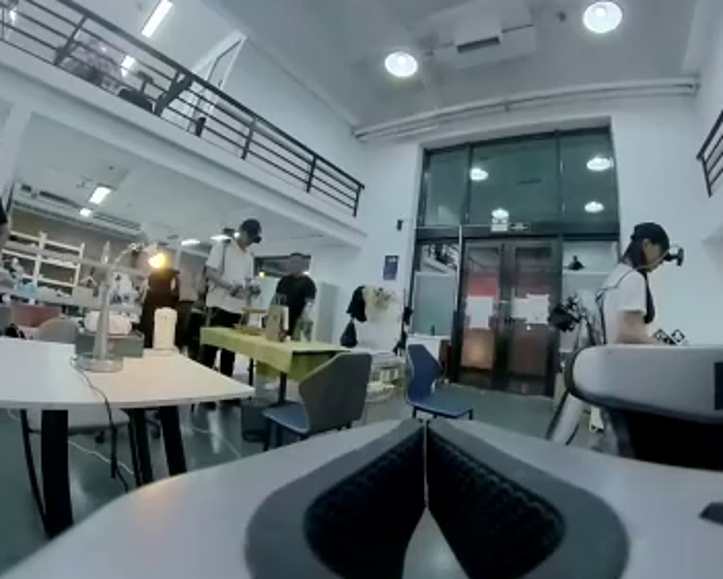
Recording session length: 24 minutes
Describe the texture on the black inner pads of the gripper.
Small raised bumps in a grid
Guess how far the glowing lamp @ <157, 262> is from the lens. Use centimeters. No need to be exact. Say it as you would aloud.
Ninety-seven centimetres
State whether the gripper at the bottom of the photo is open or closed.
Closed or nearly closed
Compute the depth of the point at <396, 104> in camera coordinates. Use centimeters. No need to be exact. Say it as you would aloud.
Five hundred fifty-one centimetres
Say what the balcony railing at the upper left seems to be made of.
The railing seems to be made of dark painted metal.
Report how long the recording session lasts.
The recording session lasts 24 minutes.
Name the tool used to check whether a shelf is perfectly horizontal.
A spirit level
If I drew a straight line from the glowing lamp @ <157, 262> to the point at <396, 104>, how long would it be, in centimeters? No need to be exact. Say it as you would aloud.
Five hundred ninety centimetres
